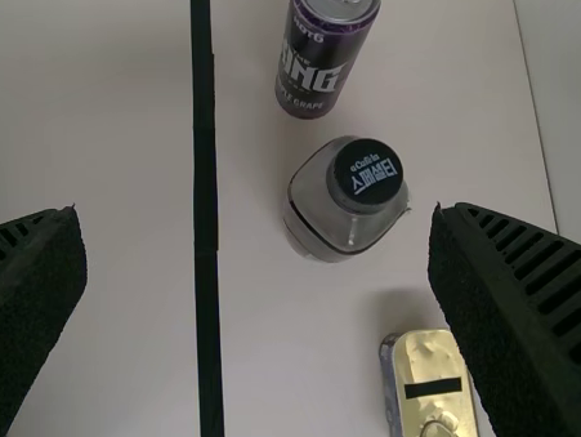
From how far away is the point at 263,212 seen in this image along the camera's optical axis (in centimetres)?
42.8

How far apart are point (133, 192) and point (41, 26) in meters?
0.18

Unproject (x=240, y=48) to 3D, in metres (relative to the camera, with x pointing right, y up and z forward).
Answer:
(-0.046, 0.156, 0.455)

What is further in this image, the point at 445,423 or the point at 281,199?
the point at 281,199

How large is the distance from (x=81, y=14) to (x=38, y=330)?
17.21 inches

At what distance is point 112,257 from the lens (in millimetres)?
409

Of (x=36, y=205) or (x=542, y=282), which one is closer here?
(x=542, y=282)

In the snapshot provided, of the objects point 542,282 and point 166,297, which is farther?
point 166,297

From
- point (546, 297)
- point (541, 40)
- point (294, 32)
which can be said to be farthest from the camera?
point (541, 40)

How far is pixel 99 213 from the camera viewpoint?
0.41 metres

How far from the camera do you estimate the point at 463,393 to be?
373 millimetres

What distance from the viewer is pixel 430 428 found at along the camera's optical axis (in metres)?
0.37

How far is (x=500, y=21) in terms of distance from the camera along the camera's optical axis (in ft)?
1.61

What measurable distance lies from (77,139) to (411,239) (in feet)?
0.97

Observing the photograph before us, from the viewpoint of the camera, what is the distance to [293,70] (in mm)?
374

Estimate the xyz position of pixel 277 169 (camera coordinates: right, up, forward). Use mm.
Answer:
(-11, 43, 437)

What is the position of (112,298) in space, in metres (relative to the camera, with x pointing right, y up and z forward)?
(-0.140, -0.062, 0.403)

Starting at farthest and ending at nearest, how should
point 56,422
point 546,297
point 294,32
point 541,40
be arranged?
point 541,40 > point 56,422 > point 294,32 > point 546,297

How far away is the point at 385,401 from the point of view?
0.41 meters

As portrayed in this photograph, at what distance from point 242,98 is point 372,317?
21.9 cm

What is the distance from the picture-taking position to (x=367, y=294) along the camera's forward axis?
0.42m

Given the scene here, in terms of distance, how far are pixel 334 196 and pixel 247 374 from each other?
0.19m

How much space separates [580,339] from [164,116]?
16.04 inches
